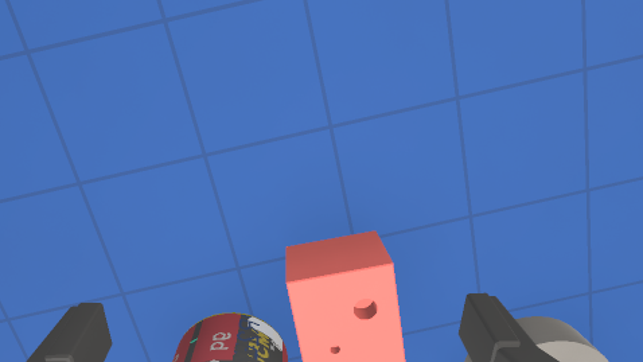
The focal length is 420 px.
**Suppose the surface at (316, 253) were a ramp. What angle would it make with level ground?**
90°.

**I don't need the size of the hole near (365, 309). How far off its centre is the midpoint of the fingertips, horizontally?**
4 cm.

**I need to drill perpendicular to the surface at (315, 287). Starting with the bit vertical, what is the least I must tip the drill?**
0°.

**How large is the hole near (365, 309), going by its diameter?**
1 cm.

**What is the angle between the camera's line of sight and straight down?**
17°.

